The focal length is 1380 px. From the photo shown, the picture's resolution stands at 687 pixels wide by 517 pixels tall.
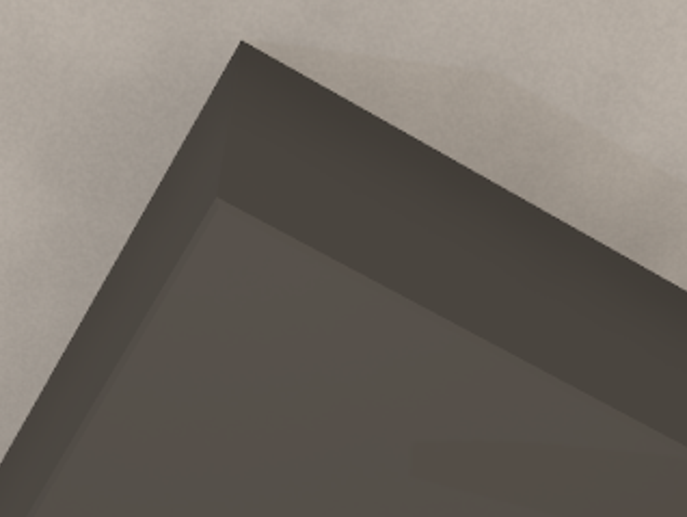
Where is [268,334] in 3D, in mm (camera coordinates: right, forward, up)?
(-9, 172, -9)

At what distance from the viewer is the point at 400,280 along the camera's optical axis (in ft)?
0.575

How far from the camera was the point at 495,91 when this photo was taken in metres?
0.226

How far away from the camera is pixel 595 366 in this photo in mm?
188

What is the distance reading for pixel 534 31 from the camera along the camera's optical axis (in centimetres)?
22.2

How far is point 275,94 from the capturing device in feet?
0.683

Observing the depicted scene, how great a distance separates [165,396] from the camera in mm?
176

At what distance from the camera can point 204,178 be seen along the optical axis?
18.3 centimetres

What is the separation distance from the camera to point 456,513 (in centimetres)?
18.5
